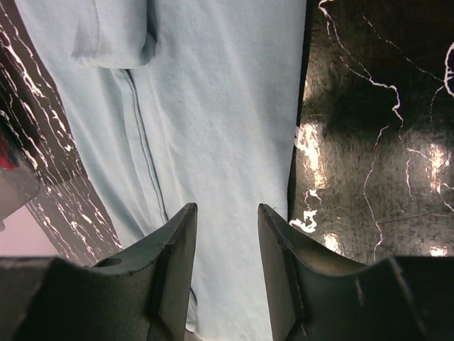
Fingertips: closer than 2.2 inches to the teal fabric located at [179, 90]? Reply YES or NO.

NO

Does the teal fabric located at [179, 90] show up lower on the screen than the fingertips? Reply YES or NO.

NO

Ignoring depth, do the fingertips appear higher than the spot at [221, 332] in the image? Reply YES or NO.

YES

